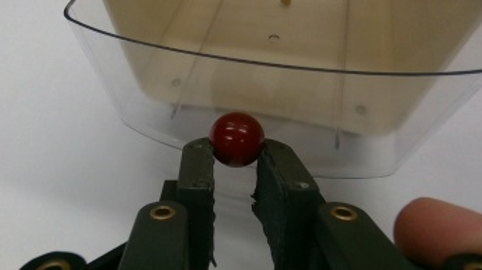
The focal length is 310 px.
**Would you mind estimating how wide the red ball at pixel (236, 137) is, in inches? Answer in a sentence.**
In reality, the red ball at pixel (236, 137) is 0.7 inches wide.

